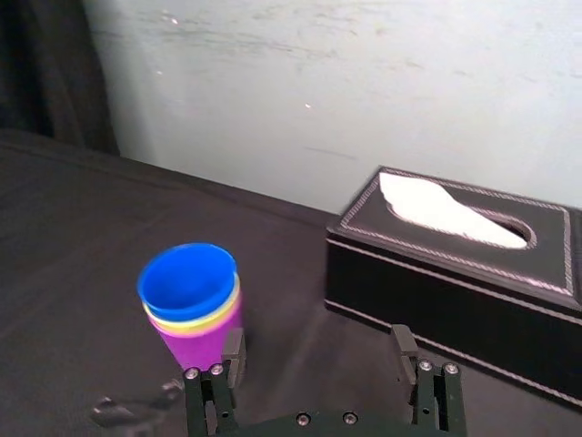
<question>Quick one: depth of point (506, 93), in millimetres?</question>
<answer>516 millimetres</answer>
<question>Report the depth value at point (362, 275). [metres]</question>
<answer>0.295 metres</answer>
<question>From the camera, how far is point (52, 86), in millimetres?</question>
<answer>806 millimetres</answer>
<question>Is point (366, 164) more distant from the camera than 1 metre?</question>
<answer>no</answer>
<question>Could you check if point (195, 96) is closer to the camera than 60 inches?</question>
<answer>yes</answer>
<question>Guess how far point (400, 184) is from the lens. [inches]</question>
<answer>12.1 inches</answer>
